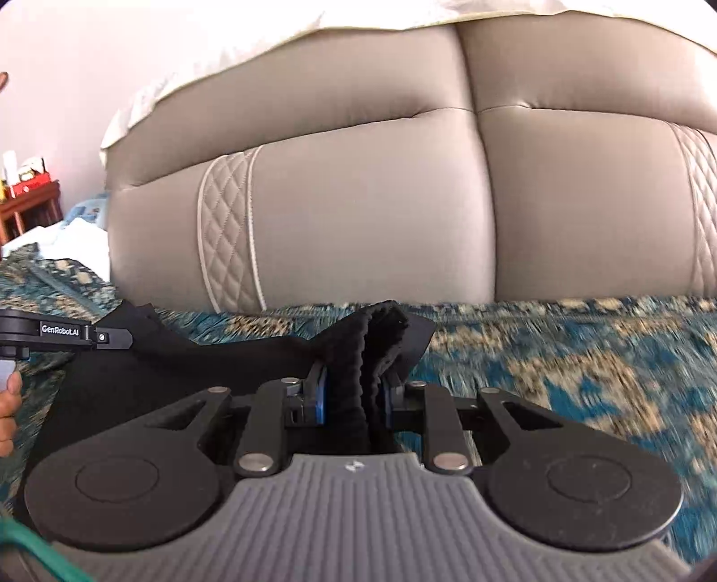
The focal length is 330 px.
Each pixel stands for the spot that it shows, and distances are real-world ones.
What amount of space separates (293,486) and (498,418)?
5.0 cm

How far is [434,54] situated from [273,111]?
0.781 ft

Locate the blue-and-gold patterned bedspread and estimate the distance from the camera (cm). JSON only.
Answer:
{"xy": [559, 359], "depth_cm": 24.3}

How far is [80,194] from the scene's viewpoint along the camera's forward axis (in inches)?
36.39

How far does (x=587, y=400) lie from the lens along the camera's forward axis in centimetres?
19.0

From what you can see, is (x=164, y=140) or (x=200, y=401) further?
(x=164, y=140)

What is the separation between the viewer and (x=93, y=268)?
1.518 feet

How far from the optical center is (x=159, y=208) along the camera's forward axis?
1.506ft

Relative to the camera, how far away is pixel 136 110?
0.470m

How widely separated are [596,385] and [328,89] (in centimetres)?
45.0

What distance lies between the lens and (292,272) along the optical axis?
40.9cm

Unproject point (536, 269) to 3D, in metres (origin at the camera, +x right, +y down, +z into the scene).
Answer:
(0.216, -0.015, 0.356)

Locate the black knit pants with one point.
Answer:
(250, 359)

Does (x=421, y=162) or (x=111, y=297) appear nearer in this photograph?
(x=421, y=162)

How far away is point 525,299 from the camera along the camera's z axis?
1.207ft

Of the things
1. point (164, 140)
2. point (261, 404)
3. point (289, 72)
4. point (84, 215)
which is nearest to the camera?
point (261, 404)

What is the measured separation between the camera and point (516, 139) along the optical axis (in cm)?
35.0

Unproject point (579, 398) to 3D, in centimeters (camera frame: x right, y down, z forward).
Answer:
(16.6, 8.6, 19.5)

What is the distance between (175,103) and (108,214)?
27.0 cm
